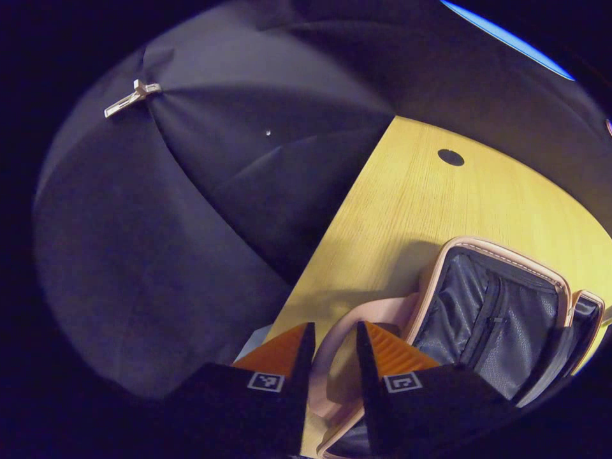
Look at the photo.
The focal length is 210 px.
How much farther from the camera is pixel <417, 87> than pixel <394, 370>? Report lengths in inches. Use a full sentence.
In this image, pixel <417, 87> is behind pixel <394, 370> by roughly 7.5 inches.
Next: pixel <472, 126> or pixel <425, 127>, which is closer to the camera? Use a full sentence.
Of pixel <472, 126> and pixel <425, 127>, the camera is closer to pixel <472, 126>.
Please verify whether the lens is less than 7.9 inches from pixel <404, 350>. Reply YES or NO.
YES
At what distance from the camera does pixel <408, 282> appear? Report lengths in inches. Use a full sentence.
The z-distance from the camera to pixel <408, 282> is 8.2 inches.
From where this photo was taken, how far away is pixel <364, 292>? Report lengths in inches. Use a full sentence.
Pixel <364, 292> sits 8.4 inches from the camera.
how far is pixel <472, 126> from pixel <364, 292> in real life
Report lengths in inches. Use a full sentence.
From pixel <364, 292> to pixel <472, 126> it is 17.0 inches.
